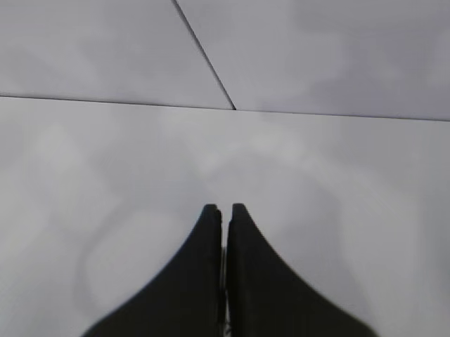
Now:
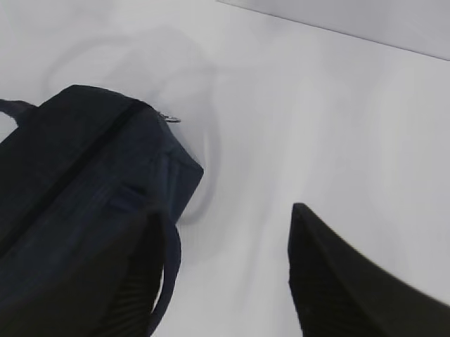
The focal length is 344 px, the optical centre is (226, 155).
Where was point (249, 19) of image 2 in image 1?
[364, 124]
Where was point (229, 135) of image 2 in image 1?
out of view
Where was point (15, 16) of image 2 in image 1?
[46, 175]
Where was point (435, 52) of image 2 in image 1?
out of view
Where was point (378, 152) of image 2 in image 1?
out of view
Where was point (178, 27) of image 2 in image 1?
[250, 156]
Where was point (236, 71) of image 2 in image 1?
[360, 216]
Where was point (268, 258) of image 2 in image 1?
out of view
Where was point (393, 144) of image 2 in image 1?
out of view
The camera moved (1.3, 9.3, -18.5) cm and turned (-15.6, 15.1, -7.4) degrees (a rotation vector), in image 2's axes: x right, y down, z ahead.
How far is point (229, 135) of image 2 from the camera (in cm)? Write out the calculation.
Match in image 1: out of view, so can't triangulate
Depth by eye ~ 44.9 cm
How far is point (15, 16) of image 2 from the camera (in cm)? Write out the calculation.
Match in image 1: (46, 175)
Lens distortion: small
With the camera's turn undone = (46, 175) rotated by (15.6, -15.1, 7.4) degrees = (-96, 37)
Disparity in x = -96 - 15 = -111 px
Pixels from centre = -96 - 226 = -322 px
Depth = (focal length * move right - pixels from centre * move ahead) / disparity = (344 * 1.3 - (-322) * (-18.5)) / (-111) = (447.2 - 5957) / (-111) = -5509.8 / (-111) = 49.6 cm
